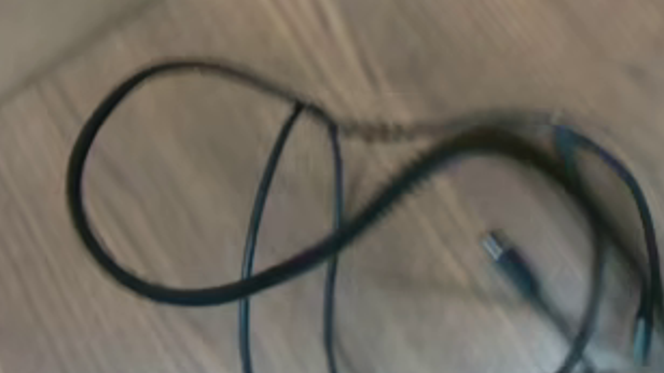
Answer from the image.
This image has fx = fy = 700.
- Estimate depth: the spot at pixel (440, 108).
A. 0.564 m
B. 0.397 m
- B. 0.397 m
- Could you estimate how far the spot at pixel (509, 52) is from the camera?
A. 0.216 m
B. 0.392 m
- B. 0.392 m
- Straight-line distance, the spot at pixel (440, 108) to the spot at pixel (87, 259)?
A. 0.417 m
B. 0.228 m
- B. 0.228 m
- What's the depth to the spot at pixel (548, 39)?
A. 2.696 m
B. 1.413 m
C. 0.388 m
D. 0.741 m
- C. 0.388 m
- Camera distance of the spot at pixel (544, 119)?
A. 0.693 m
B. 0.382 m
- B. 0.382 m
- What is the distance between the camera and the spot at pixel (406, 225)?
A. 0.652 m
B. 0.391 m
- B. 0.391 m
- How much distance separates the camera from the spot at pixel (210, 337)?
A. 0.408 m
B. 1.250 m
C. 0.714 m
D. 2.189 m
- A. 0.408 m
